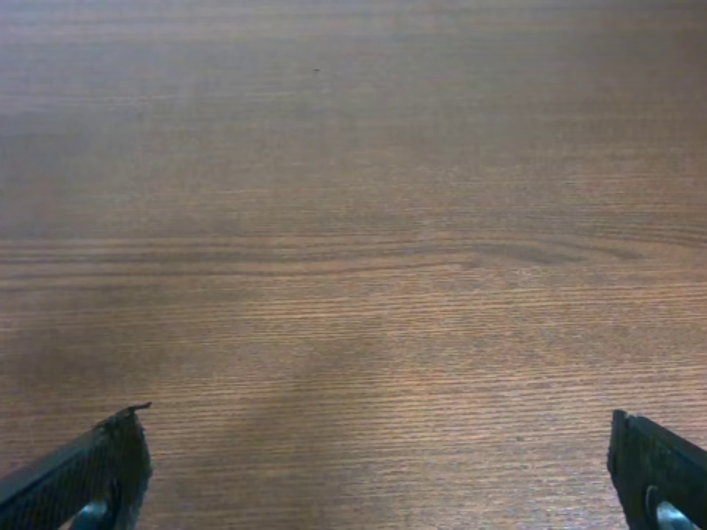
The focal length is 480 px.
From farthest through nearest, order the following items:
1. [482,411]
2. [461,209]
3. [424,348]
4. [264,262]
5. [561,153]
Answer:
[561,153]
[461,209]
[264,262]
[424,348]
[482,411]

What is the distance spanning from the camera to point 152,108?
366mm

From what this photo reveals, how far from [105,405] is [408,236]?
17.5 centimetres

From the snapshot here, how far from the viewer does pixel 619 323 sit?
24.0cm

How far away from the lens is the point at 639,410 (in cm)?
21.1

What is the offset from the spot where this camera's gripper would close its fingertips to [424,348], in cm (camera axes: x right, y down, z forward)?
(3.0, 0.6, 13.9)

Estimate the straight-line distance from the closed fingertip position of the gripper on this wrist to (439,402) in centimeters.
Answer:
13.0

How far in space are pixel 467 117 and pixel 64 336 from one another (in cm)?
29.2

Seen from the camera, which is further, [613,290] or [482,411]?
[613,290]

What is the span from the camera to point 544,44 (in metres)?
0.421

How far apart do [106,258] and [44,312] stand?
4.1cm

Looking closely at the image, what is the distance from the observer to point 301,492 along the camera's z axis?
7.69 inches

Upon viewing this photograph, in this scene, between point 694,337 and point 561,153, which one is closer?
point 694,337

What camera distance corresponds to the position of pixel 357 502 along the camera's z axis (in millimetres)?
192

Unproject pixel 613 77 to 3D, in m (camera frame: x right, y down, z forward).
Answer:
(0.219, -0.158, 0.386)

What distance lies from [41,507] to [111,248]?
23.5cm

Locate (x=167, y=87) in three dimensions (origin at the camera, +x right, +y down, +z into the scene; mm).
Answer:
(-145, -139, 383)

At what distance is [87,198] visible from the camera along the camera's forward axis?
12.04 inches

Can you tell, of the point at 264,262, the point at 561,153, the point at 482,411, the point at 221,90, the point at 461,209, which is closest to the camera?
the point at 482,411

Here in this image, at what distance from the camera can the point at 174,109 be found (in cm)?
36.4

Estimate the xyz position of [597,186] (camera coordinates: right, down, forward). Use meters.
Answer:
(0.161, -0.052, 0.304)

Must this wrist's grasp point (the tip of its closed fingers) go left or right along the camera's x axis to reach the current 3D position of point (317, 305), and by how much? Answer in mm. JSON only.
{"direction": "left", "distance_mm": 24}

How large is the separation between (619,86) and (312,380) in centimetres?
34.7

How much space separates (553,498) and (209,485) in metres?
0.140

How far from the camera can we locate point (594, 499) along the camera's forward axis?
18.8 cm

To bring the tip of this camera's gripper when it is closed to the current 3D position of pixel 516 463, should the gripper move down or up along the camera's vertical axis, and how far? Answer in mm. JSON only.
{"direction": "down", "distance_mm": 50}

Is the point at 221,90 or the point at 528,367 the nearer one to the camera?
the point at 528,367
